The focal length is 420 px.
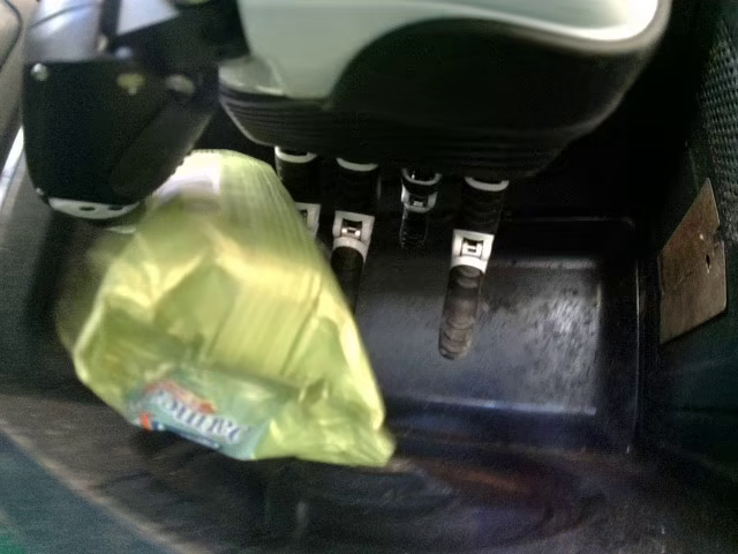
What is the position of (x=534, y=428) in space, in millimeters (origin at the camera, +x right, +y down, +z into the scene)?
(118, 140, 301)

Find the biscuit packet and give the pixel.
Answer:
[238,313]

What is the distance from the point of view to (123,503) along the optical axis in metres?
0.09

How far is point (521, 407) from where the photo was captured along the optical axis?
0.32 meters

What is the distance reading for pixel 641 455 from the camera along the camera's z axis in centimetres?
22.6

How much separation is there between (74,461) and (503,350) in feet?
1.02

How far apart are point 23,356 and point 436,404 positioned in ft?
1.00

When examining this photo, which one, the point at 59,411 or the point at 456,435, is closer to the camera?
the point at 59,411

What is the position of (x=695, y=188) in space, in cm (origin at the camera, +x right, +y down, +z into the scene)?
(14.2, -2.8, 15.9)

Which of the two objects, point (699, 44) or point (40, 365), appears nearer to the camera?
point (699, 44)

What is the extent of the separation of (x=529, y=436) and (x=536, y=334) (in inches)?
3.31

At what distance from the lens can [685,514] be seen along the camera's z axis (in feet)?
0.34

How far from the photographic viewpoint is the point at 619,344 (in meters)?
0.29

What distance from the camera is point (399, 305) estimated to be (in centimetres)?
38.9

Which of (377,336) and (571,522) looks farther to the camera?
(377,336)

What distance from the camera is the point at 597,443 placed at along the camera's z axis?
0.27m

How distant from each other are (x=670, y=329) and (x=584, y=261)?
0.13 metres

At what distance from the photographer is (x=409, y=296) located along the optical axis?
1.271ft
